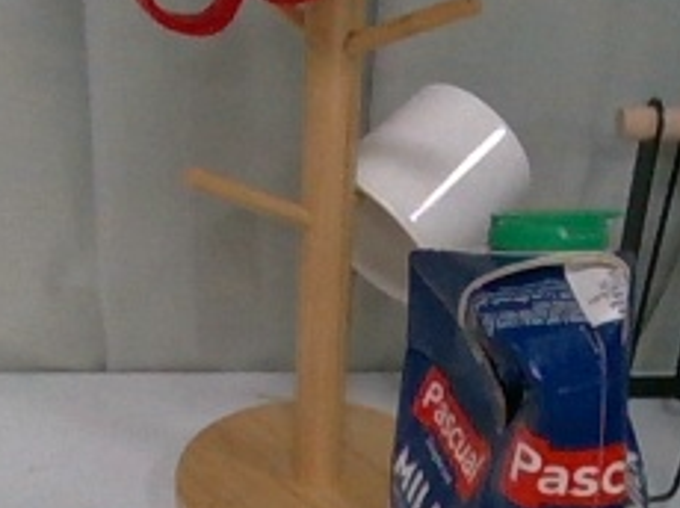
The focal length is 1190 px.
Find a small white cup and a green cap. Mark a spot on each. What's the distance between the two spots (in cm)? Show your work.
Small white cup: pixel (442, 163), depth ≈ 46.5 cm
Green cap: pixel (521, 231), depth ≈ 30.1 cm
Gap in the image plane ≈ 4.7 cm
Depth gap = 46.5 − 30.1 = 16.4 cm
Total distance = √(gap in the image plane² + depth gap²) = √(4.7² + 16.4²) = 17.1 cm
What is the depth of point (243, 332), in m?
0.60
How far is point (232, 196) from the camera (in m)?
0.42
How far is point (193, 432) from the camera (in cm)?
57.8
